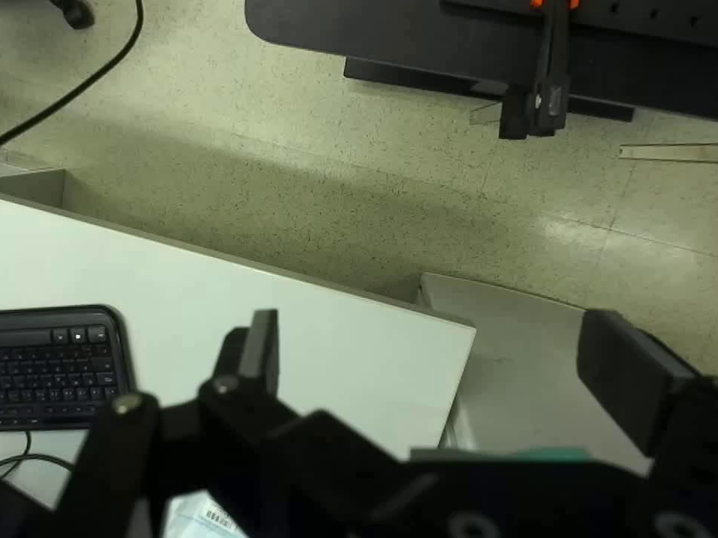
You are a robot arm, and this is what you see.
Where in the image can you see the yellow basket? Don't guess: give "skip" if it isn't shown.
skip

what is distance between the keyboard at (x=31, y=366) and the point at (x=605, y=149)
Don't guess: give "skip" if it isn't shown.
About 1.30m.

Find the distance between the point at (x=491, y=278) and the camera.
About 1.46m.

